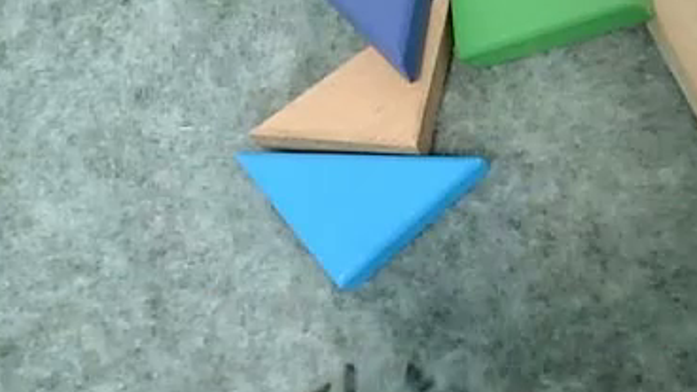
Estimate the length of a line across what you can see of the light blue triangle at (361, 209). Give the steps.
True size ≈ 2.4 cm
Edges: (360, 283), (362, 154)
Apparent size = √((362 − 360)² + (283 − 154)²) = 129 px
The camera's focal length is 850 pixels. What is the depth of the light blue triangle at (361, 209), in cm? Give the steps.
Depth = focal length × true size / apparent size = 850 × 2.4 / 129 = 15.8 cm
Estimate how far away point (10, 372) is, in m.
0.177
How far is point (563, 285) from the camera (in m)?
0.153
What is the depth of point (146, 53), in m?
0.188
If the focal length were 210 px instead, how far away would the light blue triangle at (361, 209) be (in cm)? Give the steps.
Depth = focal length × true size / apparent size = 210 × 2.4 / 129 = 3.9 cm
